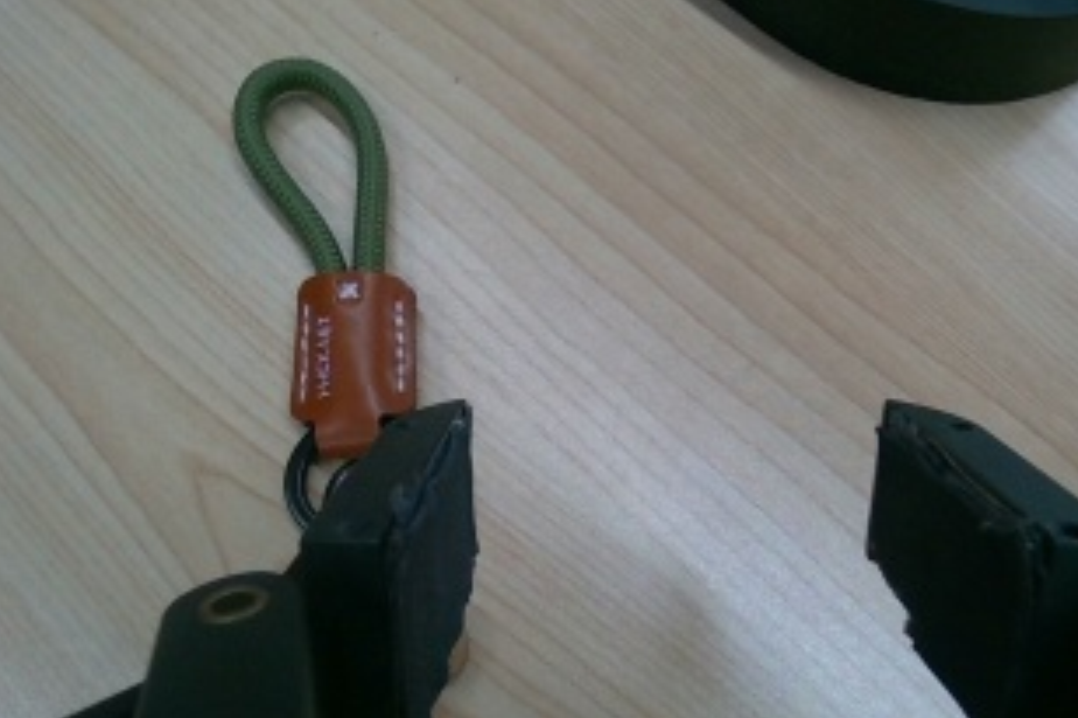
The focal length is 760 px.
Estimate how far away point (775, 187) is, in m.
0.19
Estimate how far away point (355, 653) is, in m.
0.07
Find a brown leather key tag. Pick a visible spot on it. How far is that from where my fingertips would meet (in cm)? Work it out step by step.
Where the fingertips would meet: at (668, 457), depth: about 11.2 cm
Brown leather key tag: at (355, 387), depth: about 15.5 cm
Forward = object depth - fingertip depth = 15.5 - 11.2 = 4.3 cm
Right of the fingertips: about -6.0 cm
Down from the fingertips: about -1.2 cm
Total distance = sqrt(forward^2 + right^2 + down^2) = sqrt(4.3^2 + (-6.0)^2 + (-1.2)^2) = 7.5 cm
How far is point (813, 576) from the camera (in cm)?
16.1
